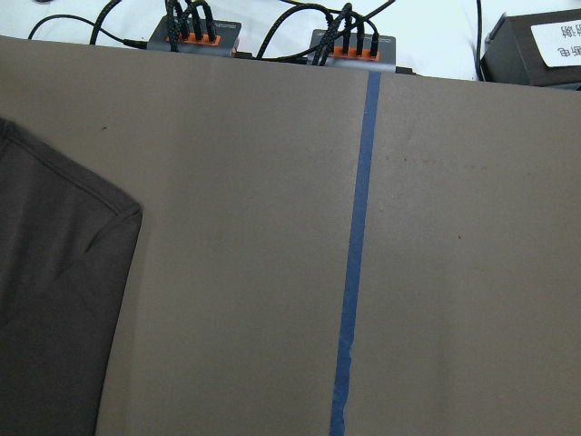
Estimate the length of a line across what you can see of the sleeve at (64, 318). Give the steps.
True size ≈ 7.2 cm
Endpoints: (21, 309), (114, 330)
Apparent size = √((114 - 21)² + (330 - 309)²) = 95 px
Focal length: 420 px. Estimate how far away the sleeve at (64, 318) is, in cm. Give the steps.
Distance from the camera = focal length · true size / apparent size = 420 · 7.2 / 95 = 31.8 cm
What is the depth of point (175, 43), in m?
0.414
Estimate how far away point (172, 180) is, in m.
0.335
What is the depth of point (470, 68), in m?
0.474
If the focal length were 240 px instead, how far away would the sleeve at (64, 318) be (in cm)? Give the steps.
Distance from the camera = focal length · true size / apparent size = 240 · 7.2 / 95 = 18.2 cm
